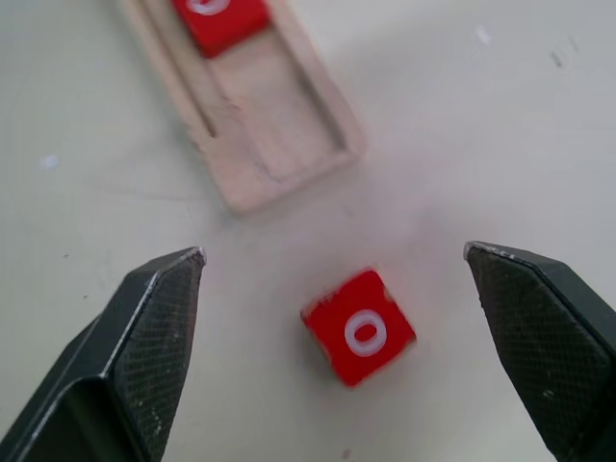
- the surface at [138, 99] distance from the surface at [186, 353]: 10.8 centimeters
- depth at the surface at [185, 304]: 8.7 centimeters
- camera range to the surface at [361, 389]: 12.6 centimeters
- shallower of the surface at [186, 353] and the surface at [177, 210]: The surface at [186, 353]
